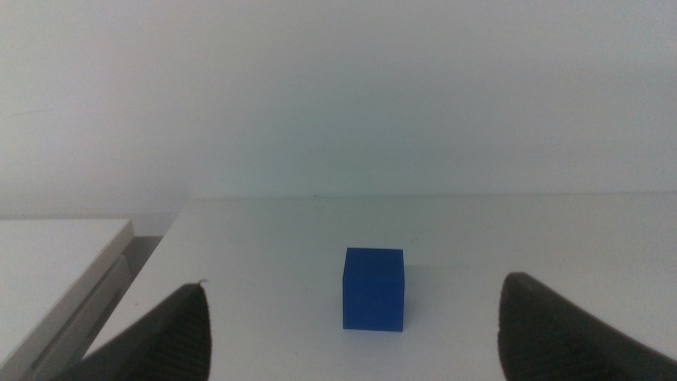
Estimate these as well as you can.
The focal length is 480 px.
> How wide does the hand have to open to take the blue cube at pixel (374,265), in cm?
~5cm.
